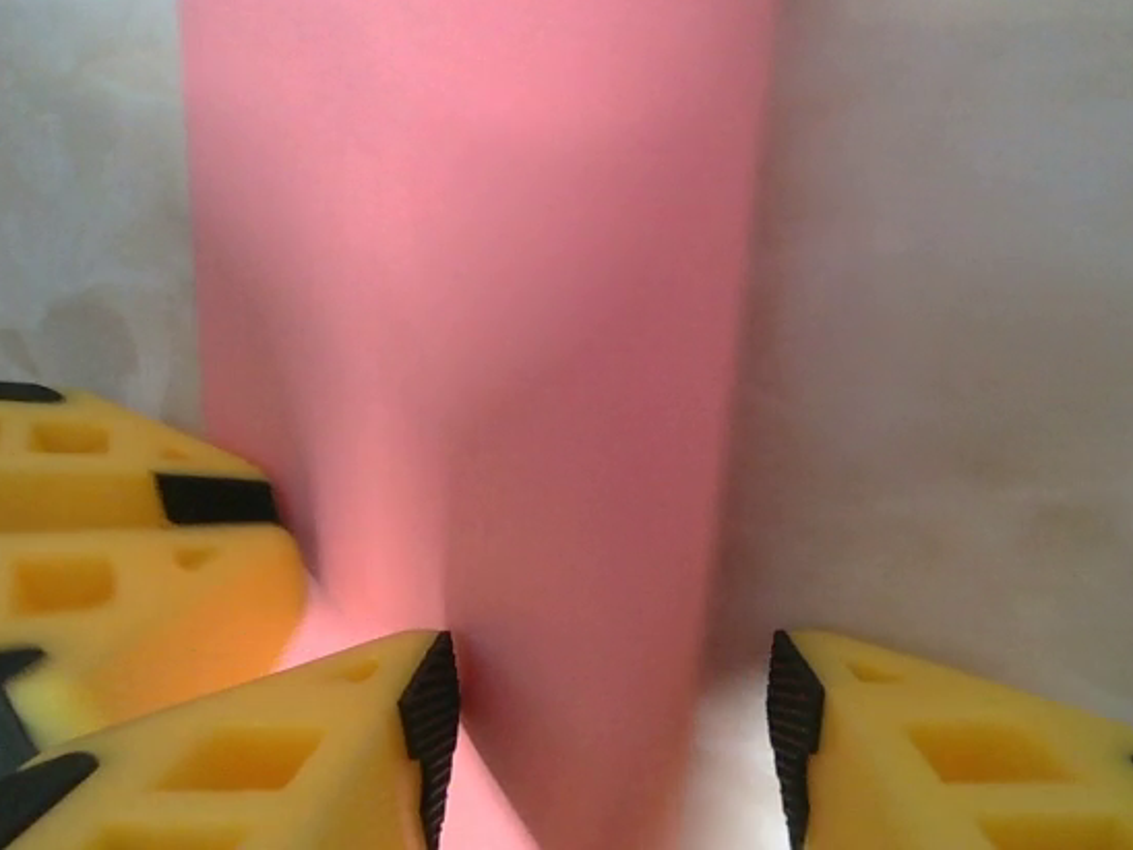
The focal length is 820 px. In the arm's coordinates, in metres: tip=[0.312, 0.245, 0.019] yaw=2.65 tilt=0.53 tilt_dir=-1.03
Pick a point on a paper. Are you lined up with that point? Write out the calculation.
Paper: pixel (486, 230)
Going straight down, the gripper lands at: (649, 631)
Offset right in the picture ≈ -0.021 m
Offset up in the picture ≈ 0.050 m
Picture right, in the arm's axes = (cos(yaw), sin(yaw)) = (cos(2.65), sin(2.65)) = (-0.882, 0.472)
Picture up, in the arm's axes = (-sin(yaw), cos(yaw)) = (-0.472, -0.882)
Move = offset right × picture right + offset up × picture up = -0.021 × (-0.882, 0.472) + 0.050 × (-0.472, -0.882) = (-0.005, -0.054) m
Target = tip + move = (0.312, 0.245) + (-0.005, -0.054) = (0.307, 0.191) m
Distance to move = √((-0.005)² + (-0.054)²) = 0.054 m
Lined up (within 0.02 m)? 0.054 ≥ 0.02, so no
